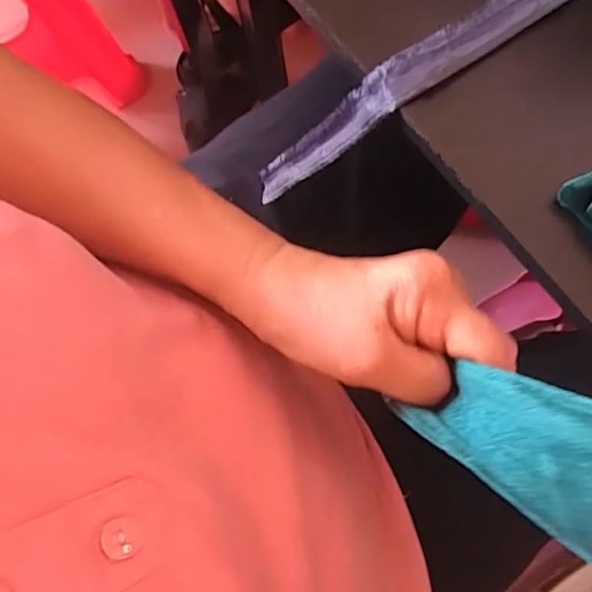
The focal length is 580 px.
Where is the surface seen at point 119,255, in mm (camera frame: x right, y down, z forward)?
(-80, -17, 282)

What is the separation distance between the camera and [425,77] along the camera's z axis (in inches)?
11.06

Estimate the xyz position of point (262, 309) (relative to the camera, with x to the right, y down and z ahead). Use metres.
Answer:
(-0.013, 0.008, 0.266)

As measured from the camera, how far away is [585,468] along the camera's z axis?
0.17 meters

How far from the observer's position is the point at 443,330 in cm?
23.9

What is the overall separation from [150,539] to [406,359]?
119mm

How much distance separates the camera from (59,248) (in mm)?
244

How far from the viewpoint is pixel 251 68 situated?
88.7cm

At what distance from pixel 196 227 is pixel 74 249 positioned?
5.6cm

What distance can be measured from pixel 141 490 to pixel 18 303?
7.6cm

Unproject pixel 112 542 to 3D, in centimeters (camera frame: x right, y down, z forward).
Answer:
(-5.6, 7.7, 18.2)

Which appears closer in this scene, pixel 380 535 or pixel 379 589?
pixel 379 589

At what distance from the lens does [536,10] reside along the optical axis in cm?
28.3

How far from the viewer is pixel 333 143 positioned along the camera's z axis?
331 millimetres

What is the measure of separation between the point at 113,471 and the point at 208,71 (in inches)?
26.31

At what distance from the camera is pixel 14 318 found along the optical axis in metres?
0.20

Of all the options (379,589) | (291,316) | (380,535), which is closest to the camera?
(291,316)

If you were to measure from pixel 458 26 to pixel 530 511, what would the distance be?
0.22m

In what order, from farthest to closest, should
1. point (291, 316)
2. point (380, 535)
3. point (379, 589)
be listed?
point (380, 535)
point (379, 589)
point (291, 316)

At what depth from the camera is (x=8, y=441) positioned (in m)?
0.18

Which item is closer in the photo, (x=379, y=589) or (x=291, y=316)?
(x=291, y=316)
